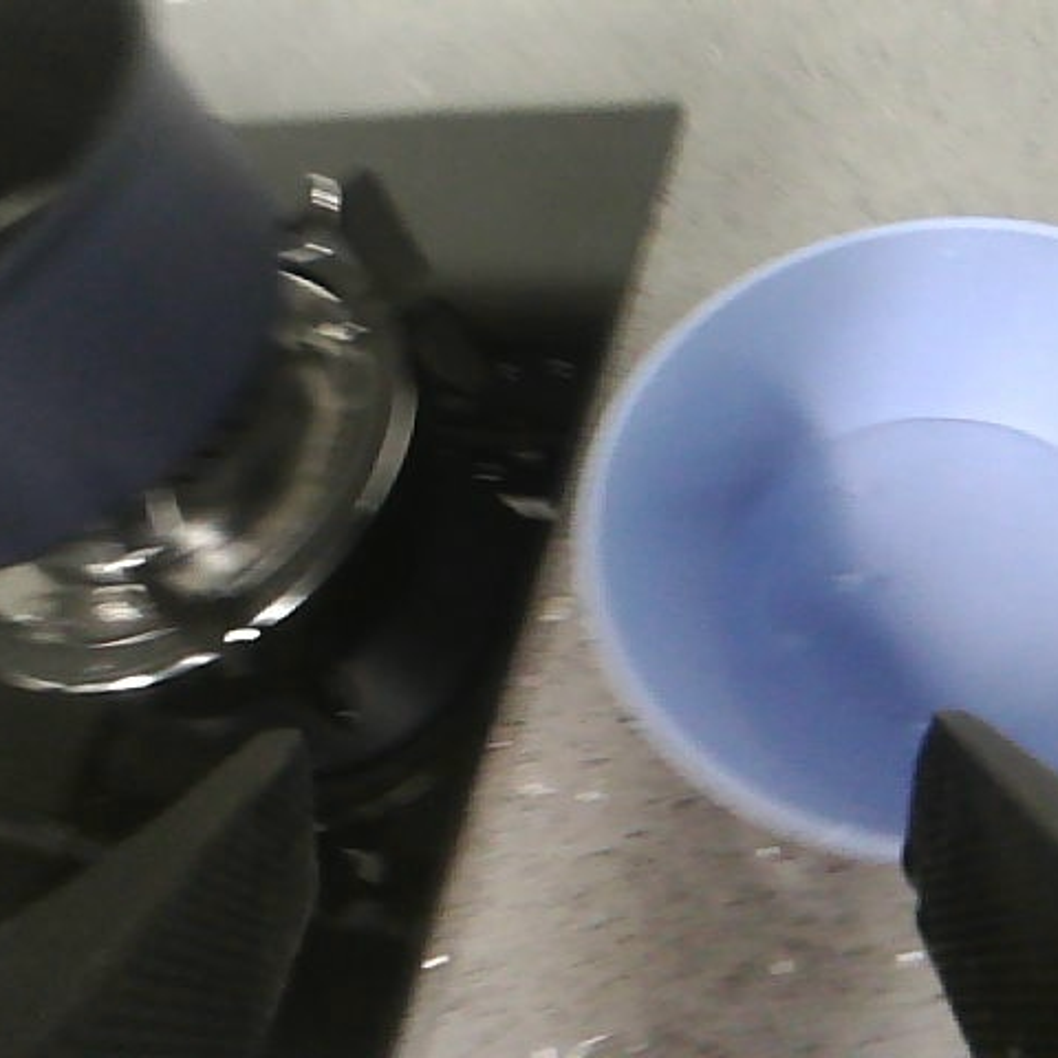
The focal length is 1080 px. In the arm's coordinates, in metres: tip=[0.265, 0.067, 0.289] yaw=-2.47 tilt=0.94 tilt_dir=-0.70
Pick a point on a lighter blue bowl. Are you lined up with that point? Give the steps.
Lighter blue bowl: pixel (973, 463)
Going straight down, the gripper lands at: (818, 997)
Error right in the picture ≈ 0.059 m
Error up in the picture ≈ 0.121 m
Picture right, in the arm's axes = (cos(yaw), sin(yaw)) = (cos(-2.47), sin(-2.47)) = (-0.783, -0.622)
Picture up, in the arm's axes = (-sin(yaw), cos(yaw)) = (0.622, -0.783)
Move = error right * picture right + error up * picture up = 0.059 * (-0.783, -0.622) + 0.121 * (0.622, -0.783) = (0.029, -0.131) m
Target = tip + move = (0.265, 0.067) + (0.029, -0.131) = (0.294, -0.064) m
Distance to move = sqrt(0.029^2 + (-0.131)^2) = 0.134 m
Lined up (within 0.02 m)? 0.134 >= 0.02, so no
